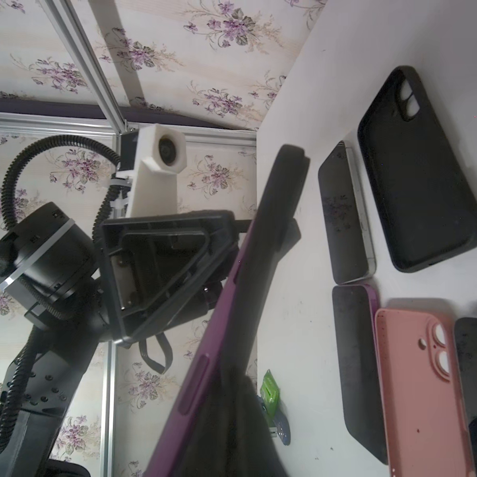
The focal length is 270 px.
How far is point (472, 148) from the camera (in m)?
0.17
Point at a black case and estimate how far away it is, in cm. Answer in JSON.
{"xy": [431, 217], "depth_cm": 19.6}
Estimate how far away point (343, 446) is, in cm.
31.1
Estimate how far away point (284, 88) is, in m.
0.53
